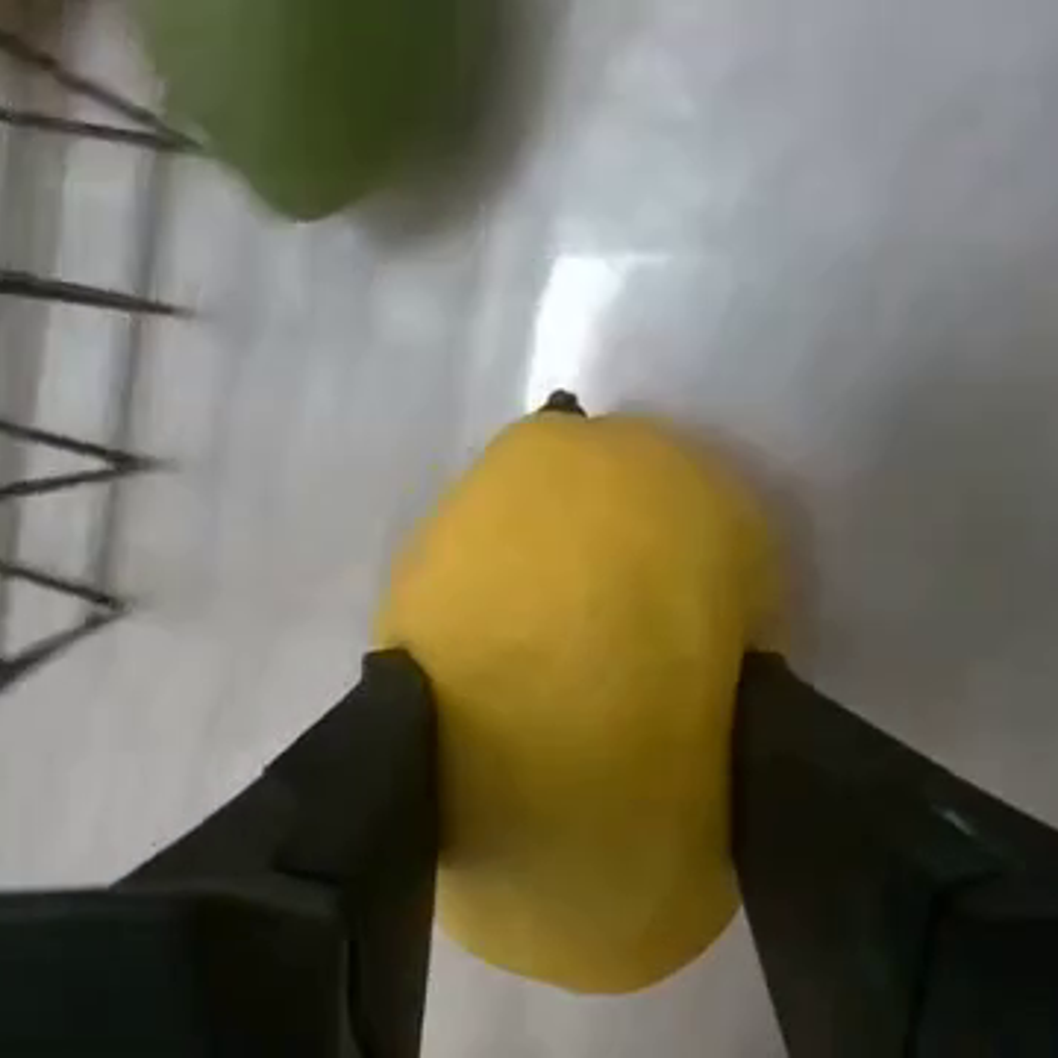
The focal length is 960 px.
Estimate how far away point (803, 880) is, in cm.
7.9
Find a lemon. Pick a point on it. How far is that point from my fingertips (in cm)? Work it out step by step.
Where the fingertips would meet: pixel (582, 705), depth ~ 11.0 cm
Lemon: pixel (586, 586), depth ~ 9.1 cm
Forward = object depth - fingertip depth = 9.1 - 11.0 = -1.9 cm
Right of the fingertips ~ -0.1 cm
Down from the fingertips ~ -1.5 cm
Straight-line distance = sqrt(forward**2 + right**2 + down**2) = sqrt((-1.9)**2 + (-0.1)**2 + (-1.5)**2) = 2.4 cm
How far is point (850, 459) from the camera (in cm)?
13.2
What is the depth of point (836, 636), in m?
0.135
